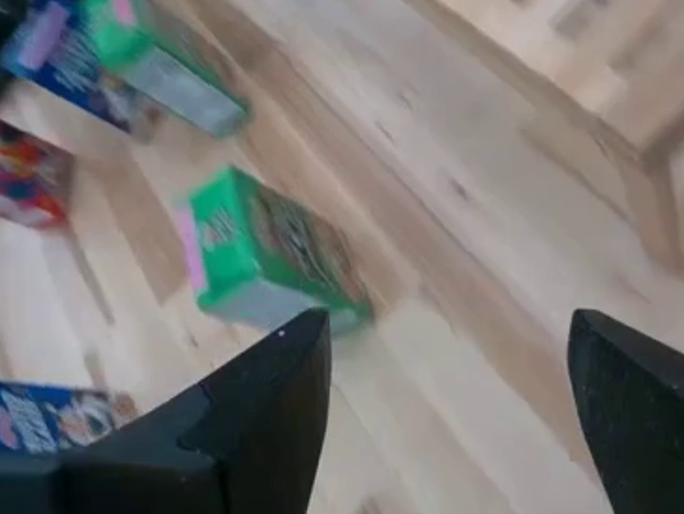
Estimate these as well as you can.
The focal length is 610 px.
What's the z-distance of the spot at pixel (184, 151) from the camera? Roughly is fine.
About 561 mm.
What's the camera depth reading for the spot at pixel (458, 432)? Roughly is fine.
About 359 mm.
What's the camera depth reading for the spot at pixel (557, 72)? Roughly is fine.
About 200 mm.
